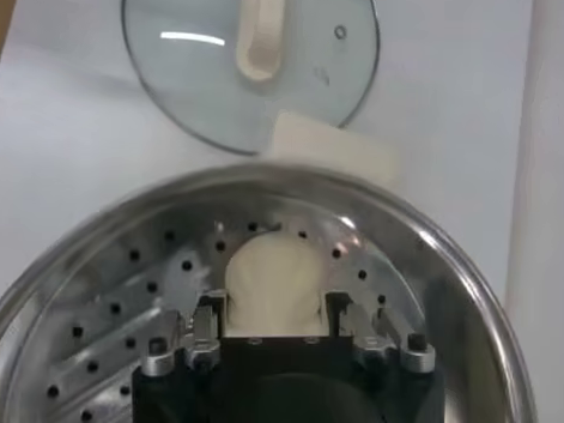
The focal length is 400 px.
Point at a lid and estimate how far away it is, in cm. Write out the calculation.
Position in the image: (182, 25)
Edges: (135, 67), (375, 67)
Span in the image = 375 - 135 = 240 px
Real span ≈ 26.8 cm
Depth = focal length * real span / span in the image = 400 * 26.8 / 240 = 44.7 cm
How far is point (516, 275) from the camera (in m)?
0.47
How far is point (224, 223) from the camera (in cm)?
26.7
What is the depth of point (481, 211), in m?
0.47
